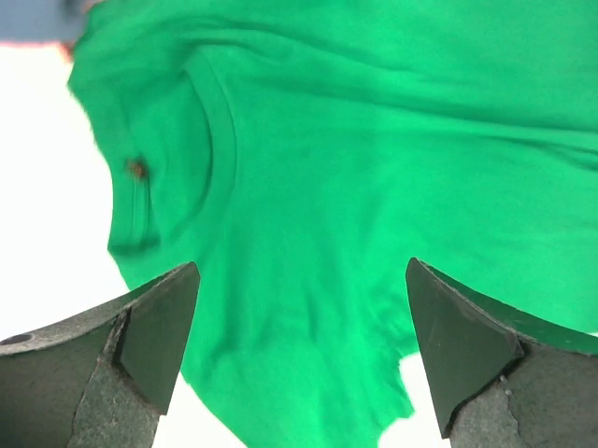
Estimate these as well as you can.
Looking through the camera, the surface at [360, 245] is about 0.327 m away.
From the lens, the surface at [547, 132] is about 0.362 m away.
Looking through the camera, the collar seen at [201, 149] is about 0.278 m away.
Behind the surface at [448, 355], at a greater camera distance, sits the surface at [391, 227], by 0.226 m.
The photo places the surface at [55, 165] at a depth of 0.259 m.
